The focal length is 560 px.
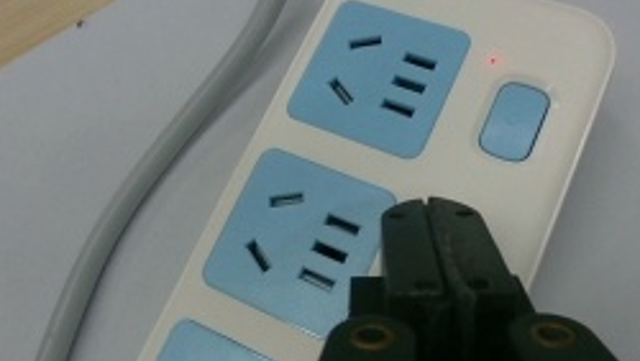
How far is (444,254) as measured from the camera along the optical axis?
0.083 m

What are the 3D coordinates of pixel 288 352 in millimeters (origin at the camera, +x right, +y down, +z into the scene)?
(-6, 35, 114)

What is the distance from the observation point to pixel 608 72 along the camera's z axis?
0.117 metres

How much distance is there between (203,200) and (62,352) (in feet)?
0.180

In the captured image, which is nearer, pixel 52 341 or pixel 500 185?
pixel 500 185

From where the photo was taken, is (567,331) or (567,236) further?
(567,236)

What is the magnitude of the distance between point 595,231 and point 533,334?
0.078 metres

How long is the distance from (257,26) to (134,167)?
55mm

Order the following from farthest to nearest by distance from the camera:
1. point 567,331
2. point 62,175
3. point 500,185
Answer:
point 62,175
point 500,185
point 567,331

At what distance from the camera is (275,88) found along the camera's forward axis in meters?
0.172

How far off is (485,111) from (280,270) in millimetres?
57

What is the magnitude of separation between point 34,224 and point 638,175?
174 mm

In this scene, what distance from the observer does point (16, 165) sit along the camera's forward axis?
0.188 m

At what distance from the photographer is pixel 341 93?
0.430 ft

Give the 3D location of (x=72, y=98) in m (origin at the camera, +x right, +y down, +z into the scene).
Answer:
(-0.079, -0.026, 0.191)

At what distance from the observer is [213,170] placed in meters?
0.167

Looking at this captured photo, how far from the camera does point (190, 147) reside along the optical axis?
172mm

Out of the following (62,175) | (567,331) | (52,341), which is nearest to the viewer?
(567,331)

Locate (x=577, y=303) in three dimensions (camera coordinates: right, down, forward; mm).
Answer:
(63, 30, 129)

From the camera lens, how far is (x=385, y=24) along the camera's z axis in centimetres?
13.5

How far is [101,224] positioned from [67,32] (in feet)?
0.254

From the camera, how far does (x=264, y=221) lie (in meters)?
0.125
